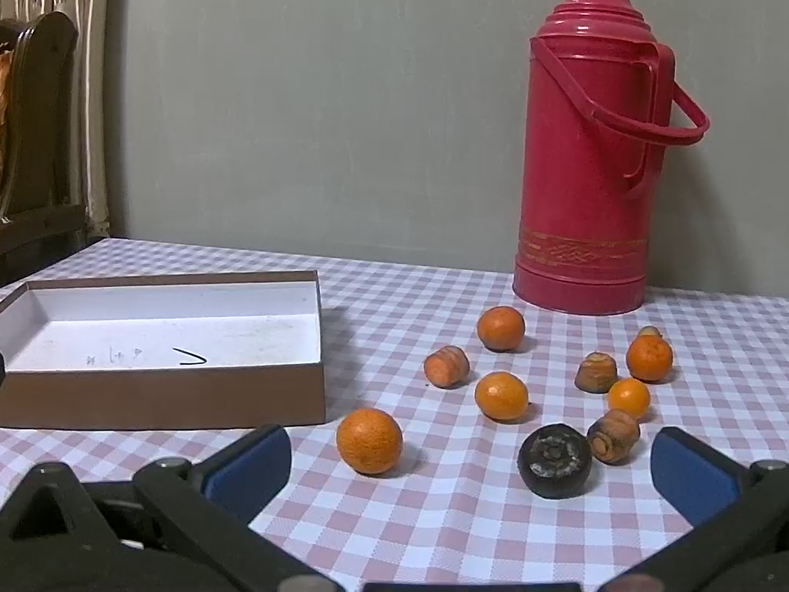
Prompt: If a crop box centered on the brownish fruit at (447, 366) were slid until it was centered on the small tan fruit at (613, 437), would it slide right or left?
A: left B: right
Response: B

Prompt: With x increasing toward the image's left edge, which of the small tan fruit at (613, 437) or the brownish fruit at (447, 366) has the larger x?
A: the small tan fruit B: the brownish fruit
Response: B

